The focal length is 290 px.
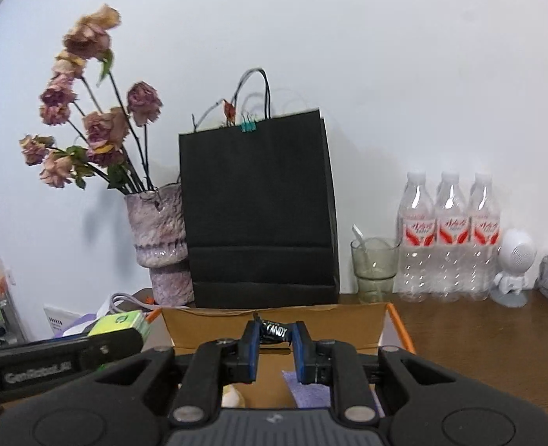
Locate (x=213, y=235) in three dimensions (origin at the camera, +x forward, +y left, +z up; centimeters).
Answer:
(48.0, 10.0, -2.0)

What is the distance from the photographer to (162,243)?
512 millimetres

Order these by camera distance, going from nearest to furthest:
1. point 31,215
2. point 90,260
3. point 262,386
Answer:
point 262,386, point 90,260, point 31,215

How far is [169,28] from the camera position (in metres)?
0.53

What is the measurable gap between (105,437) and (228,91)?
1.899 ft

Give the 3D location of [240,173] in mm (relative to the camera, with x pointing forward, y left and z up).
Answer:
(453, 52, 78)

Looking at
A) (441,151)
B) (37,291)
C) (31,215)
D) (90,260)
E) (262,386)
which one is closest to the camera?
(262,386)

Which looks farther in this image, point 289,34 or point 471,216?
point 289,34

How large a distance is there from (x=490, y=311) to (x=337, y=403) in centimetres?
49.4

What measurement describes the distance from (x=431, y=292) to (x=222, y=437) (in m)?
0.51

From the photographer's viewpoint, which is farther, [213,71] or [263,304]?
[213,71]

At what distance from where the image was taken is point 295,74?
0.49 metres

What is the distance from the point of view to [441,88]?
41.7cm

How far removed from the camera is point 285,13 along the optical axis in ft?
1.52

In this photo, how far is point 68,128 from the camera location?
0.68m

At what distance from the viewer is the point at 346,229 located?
526 millimetres

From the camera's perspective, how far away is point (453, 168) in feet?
1.45

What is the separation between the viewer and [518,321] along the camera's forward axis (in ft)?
1.09

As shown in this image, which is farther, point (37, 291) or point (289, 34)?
point (37, 291)

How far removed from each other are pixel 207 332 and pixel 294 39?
0.53 m

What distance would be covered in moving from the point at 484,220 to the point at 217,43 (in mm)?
598

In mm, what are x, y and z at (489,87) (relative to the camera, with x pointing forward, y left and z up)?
(384, -388, 264)

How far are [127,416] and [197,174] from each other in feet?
1.48
